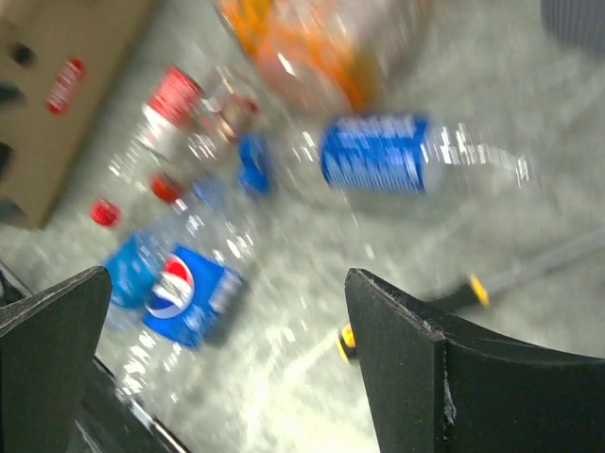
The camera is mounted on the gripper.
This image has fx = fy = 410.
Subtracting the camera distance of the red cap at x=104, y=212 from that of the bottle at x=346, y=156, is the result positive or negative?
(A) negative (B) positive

(A) negative

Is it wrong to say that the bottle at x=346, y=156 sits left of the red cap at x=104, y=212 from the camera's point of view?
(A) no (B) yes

(B) yes

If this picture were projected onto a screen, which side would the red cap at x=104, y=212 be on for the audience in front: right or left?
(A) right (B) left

(B) left

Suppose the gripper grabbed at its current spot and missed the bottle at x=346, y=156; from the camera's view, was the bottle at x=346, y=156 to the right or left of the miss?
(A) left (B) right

(B) right

